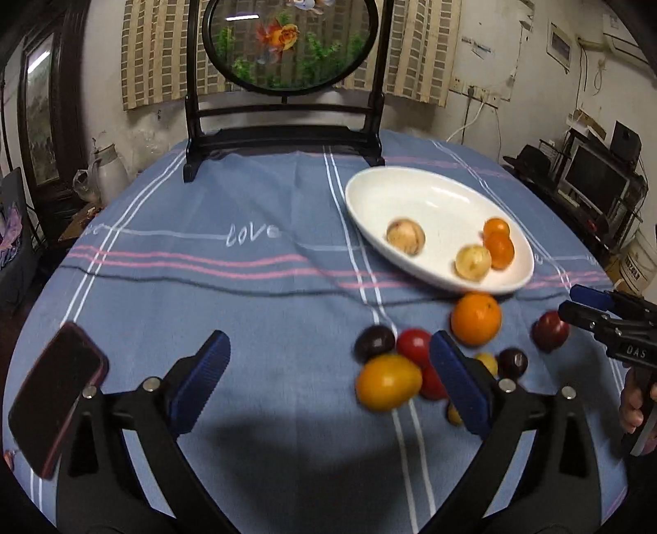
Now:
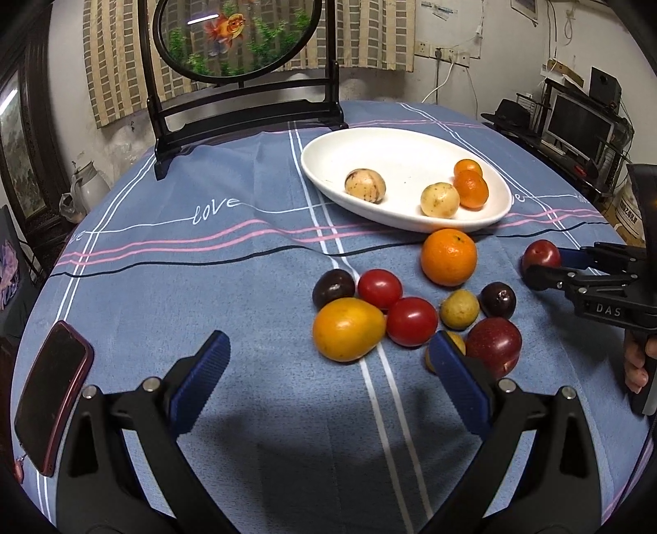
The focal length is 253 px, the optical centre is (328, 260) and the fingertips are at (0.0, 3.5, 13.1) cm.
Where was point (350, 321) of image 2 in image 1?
[394, 380]
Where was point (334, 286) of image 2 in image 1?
[378, 341]
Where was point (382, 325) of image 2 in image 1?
[419, 383]
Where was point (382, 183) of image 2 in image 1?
[423, 237]
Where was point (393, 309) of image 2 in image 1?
[428, 366]
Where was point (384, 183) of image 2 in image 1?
[424, 237]
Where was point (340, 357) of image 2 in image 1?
[379, 408]
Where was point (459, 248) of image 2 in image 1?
[488, 315]
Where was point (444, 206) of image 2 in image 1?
[479, 270]
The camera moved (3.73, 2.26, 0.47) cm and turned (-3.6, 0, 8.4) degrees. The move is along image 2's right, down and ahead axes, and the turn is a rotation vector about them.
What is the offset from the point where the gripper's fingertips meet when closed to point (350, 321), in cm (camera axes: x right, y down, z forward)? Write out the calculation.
Match in image 1: (394, 380)
Lens distortion: too large to triangulate
Estimated depth ≈ 12.9 cm
Right of the camera = (x - centre x) * depth / focal length = (350 - 328) * 12.9 / 253 = 1.1 cm
Down from the camera = (y - centre y) * depth / focal length = (321 - 260) * 12.9 / 253 = 3.1 cm
From the fingertips = (right, down, depth) - fingertips = (1.1, 3.1, 12.9) - (0.0, 3.5, 13.1) = (1.1, -0.4, -0.2) cm
Between the fingers? yes
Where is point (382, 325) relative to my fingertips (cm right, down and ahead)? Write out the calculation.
Match in image 1: (419, 383)
Lens distortion: too large to triangulate
Estimated depth ≈ 13.7 cm
Right of the camera ≈ 3.0 cm
Down from the camera ≈ 3.7 cm
From the fingertips = (right, down, depth) - fingertips = (3.0, 3.7, 13.7) - (0.0, 3.5, 13.1) = (3.0, 0.2, 0.6) cm
Between the fingers? maybe
